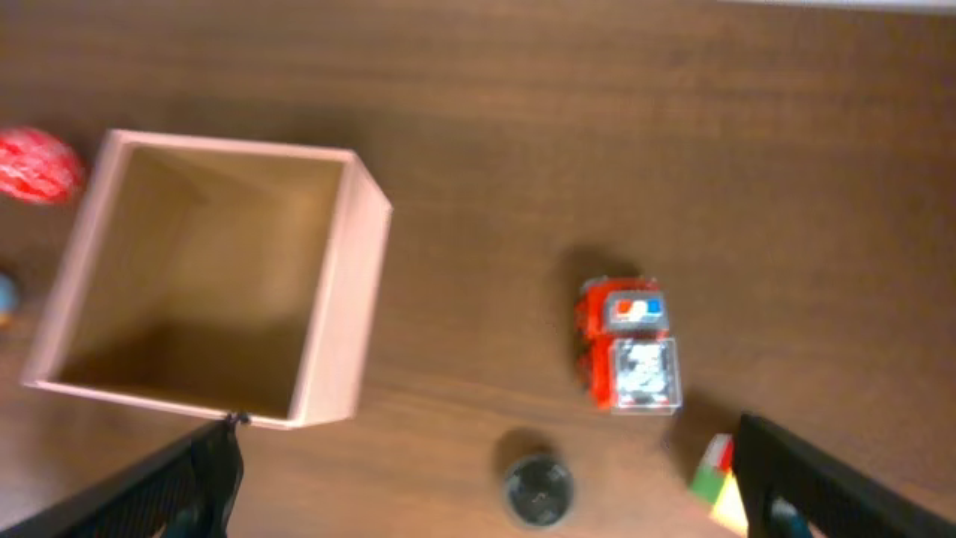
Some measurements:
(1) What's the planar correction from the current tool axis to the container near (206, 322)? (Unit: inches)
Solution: left by 9.3 inches, down by 5.8 inches
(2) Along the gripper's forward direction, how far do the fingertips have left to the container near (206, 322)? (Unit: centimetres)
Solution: ~29.2 centimetres
